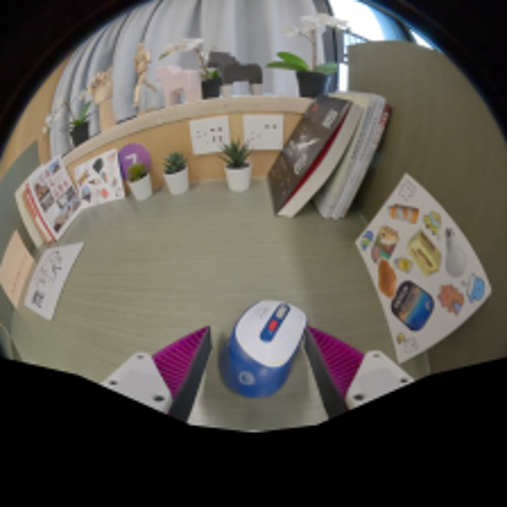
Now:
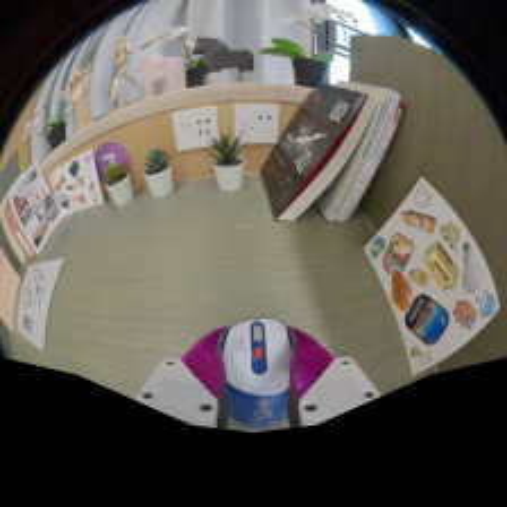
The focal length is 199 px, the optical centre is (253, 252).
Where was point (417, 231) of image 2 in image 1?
[401, 223]
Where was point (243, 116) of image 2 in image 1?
[251, 125]
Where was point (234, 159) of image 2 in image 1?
[242, 163]
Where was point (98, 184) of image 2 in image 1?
[120, 180]
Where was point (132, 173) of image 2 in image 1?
[152, 172]
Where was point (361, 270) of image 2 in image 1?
[350, 260]
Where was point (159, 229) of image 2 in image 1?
[174, 221]
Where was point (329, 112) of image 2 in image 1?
[322, 119]
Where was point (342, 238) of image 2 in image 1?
[336, 233]
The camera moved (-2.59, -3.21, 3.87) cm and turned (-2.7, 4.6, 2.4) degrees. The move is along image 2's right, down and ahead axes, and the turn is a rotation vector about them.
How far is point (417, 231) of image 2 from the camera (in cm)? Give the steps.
Same point in image 1: (401, 223)
Lens distortion: too large to triangulate
Depth by eye ≈ 18.4 cm
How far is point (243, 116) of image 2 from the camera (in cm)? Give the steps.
Same point in image 1: (251, 125)
Lens distortion: too large to triangulate
Depth by eye ≈ 31.5 cm
